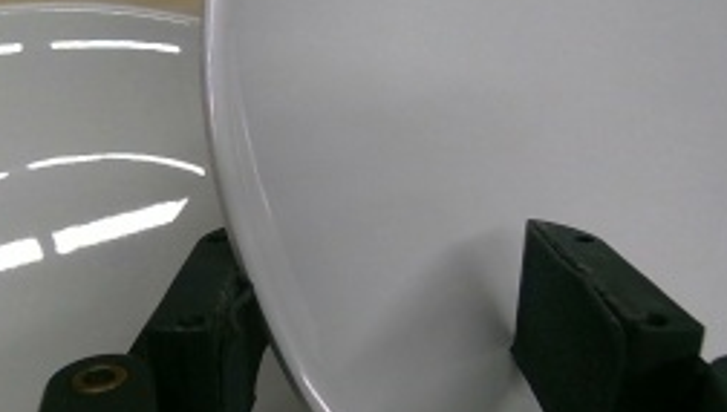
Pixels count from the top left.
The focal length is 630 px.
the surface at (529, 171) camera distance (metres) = 0.115
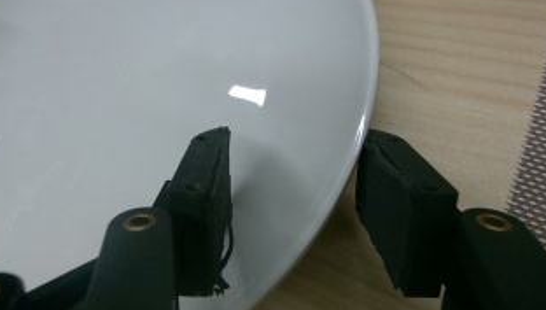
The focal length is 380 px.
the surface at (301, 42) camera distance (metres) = 0.121
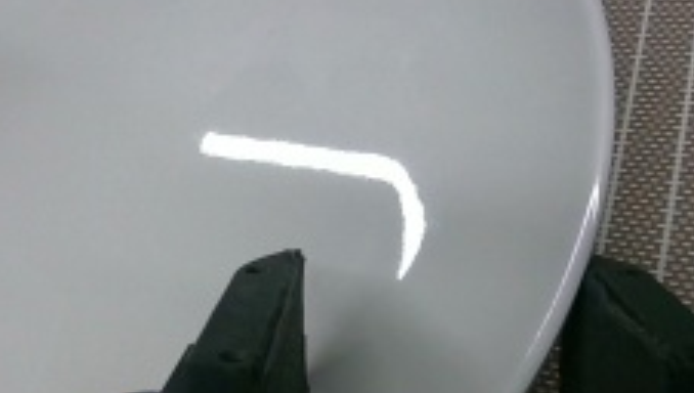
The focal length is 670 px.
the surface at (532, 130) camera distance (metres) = 0.095
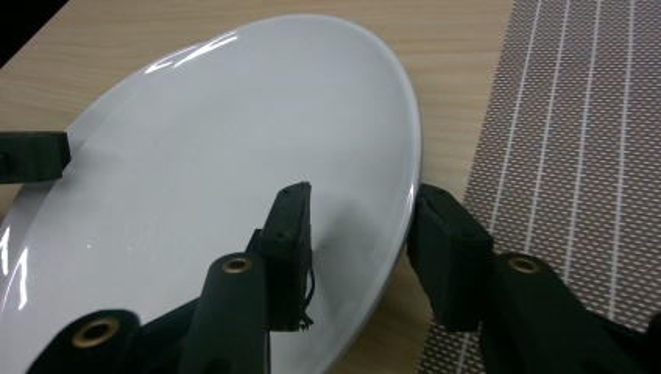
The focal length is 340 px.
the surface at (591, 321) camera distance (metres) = 0.052
